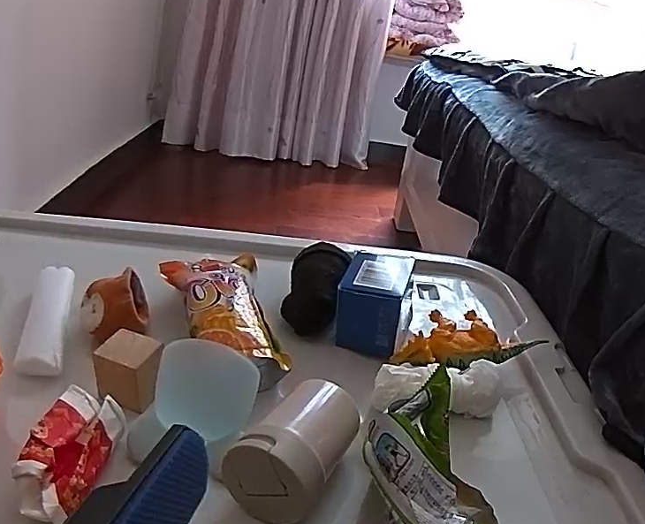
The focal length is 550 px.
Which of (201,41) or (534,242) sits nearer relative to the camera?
(534,242)

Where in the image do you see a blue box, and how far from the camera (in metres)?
(374, 305), 0.388 metres

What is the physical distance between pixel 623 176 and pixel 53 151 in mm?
1283

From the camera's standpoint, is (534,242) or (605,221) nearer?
(605,221)

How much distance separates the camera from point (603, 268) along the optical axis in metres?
0.400

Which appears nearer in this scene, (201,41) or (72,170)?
(72,170)

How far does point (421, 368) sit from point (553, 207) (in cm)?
25.2

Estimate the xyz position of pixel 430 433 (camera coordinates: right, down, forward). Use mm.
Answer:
(53, 87, 261)

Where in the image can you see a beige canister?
(290, 451)

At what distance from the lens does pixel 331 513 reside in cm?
26.5

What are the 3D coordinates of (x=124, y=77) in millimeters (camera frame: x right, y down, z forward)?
(-675, -600, 1648)

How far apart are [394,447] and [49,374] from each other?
248mm

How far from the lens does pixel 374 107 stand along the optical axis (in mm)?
2107

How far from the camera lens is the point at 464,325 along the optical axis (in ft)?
1.301

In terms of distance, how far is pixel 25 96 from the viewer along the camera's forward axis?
104.9 centimetres

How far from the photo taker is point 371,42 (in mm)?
1908

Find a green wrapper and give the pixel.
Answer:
(422, 459)

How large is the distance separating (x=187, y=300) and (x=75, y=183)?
1221 mm

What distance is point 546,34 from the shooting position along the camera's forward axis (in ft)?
7.551

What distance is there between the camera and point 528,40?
7.574 ft
